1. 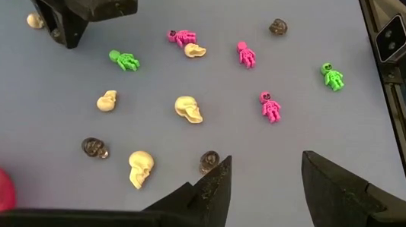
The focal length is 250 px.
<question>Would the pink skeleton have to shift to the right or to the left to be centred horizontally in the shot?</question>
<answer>left</answer>
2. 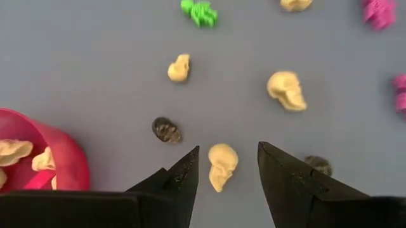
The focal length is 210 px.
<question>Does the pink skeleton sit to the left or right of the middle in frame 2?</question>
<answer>right</answer>
